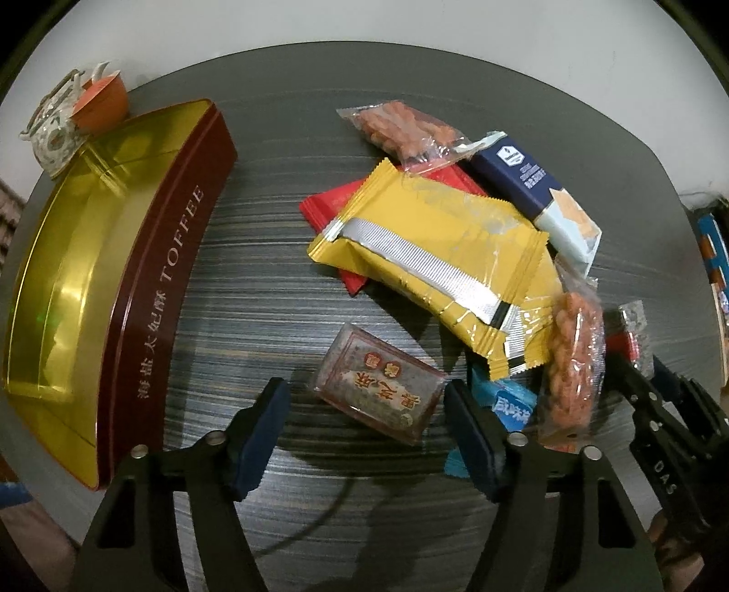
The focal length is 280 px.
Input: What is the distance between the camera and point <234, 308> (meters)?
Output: 0.137 m.
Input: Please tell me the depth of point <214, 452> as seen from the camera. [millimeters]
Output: 60 mm.
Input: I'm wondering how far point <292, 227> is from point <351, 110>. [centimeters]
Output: 10.4 cm.
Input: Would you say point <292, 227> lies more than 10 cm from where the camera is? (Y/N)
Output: Y.
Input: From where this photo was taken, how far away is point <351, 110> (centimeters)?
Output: 16.9 cm.
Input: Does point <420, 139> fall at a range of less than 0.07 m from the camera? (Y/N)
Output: N.
